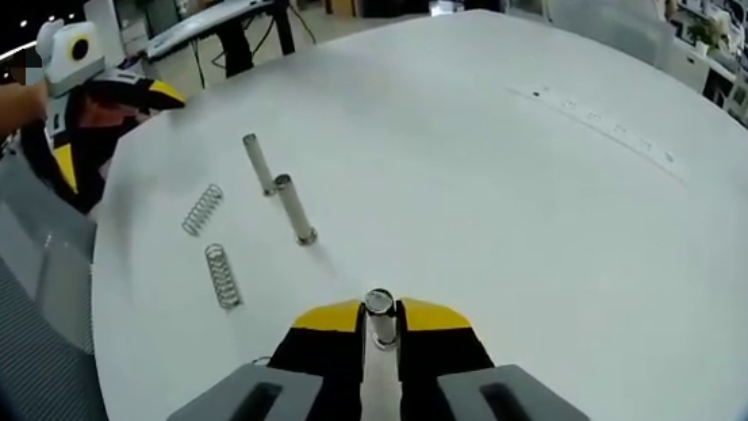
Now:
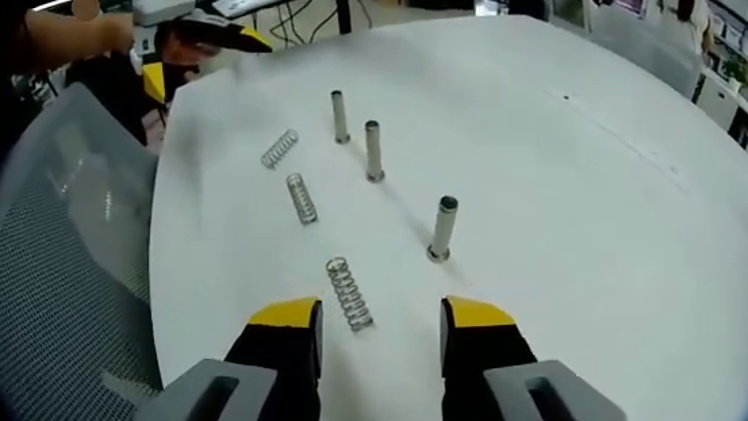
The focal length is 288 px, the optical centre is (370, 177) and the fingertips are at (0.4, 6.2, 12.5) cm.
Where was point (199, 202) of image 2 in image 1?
[131, 277]
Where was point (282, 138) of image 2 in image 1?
[203, 197]
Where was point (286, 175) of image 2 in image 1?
[205, 245]
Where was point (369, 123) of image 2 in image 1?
[280, 179]
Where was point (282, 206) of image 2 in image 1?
[203, 285]
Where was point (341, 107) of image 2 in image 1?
[259, 153]
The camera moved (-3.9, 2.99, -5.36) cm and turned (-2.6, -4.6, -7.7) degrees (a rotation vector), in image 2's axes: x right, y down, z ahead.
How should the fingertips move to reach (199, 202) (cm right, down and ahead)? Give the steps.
In image 1: (131, 277)
Lens distortion: too large to triangulate
Depth by eye ≈ 25.5 cm
Right of the camera ≈ -17.4 cm
Down from the camera ≈ 2.6 cm
From the fingertips = (right, down, depth) − fingertips = (-17.4, 2.6, 25.5) − (0.4, 6.2, 12.5) = (-17.8, -3.6, 13.0) cm
Would the fingertips close on that exact spot? no
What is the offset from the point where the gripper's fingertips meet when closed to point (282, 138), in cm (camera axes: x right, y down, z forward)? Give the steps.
In image 1: (203, 197)
Lens distortion: too large to triangulate
Depth by eye ≈ 30.2 cm
Right of the camera ≈ -9.7 cm
Down from the camera ≈ -4.2 cm
From the fingertips = (right, down, depth) − fingertips = (-9.7, -4.2, 30.2) − (0.4, 6.2, 12.5) = (-10.1, -10.4, 17.7) cm
Would the fingertips close on that exact spot? no
